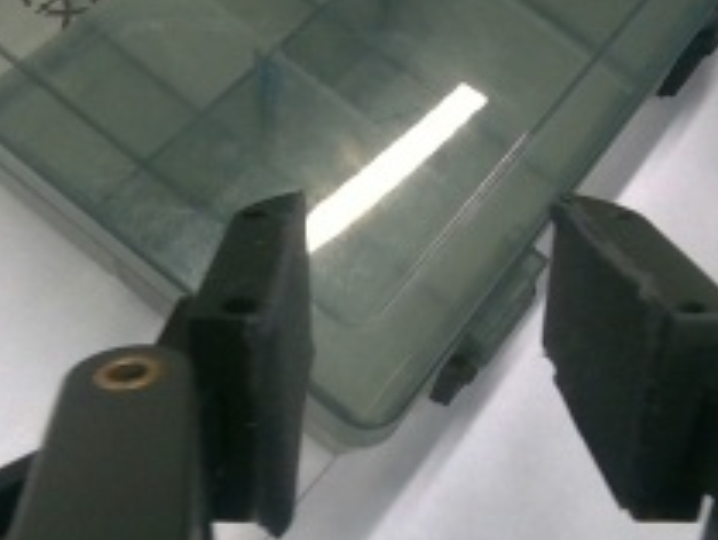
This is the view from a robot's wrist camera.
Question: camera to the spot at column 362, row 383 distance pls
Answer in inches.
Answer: 5.2 in

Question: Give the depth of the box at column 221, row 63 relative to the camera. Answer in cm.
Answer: 16.0 cm

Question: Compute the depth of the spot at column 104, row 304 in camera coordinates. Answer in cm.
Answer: 17.3 cm

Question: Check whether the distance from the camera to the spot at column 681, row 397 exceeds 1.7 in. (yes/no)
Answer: yes

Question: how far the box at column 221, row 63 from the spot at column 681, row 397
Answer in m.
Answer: 0.116 m

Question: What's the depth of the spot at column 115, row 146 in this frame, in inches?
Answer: 5.8 in

